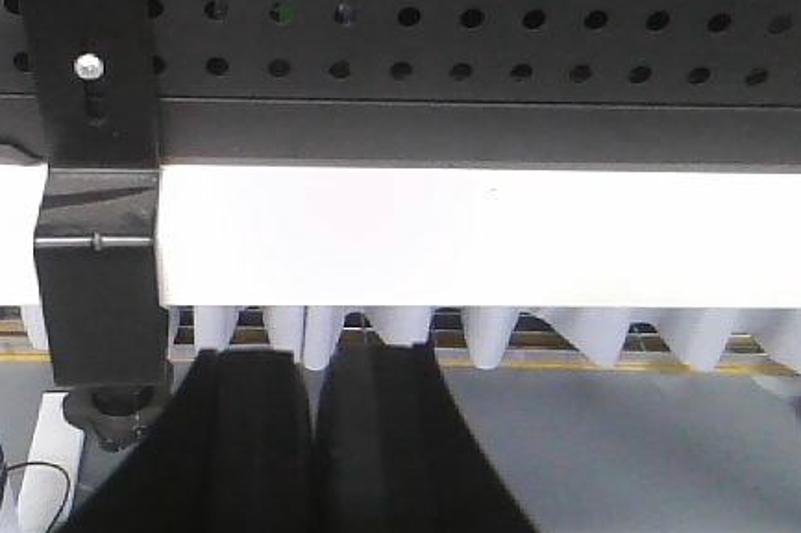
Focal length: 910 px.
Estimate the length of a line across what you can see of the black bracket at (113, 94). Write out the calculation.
True size ≈ 3.1 cm
Edge pixels: (39, 102), (156, 90)
Size in pixels = √((156 - 39)² + (102 - 90)²) = 118 px
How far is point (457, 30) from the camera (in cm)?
24.0
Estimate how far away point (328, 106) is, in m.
0.252
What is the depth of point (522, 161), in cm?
26.7
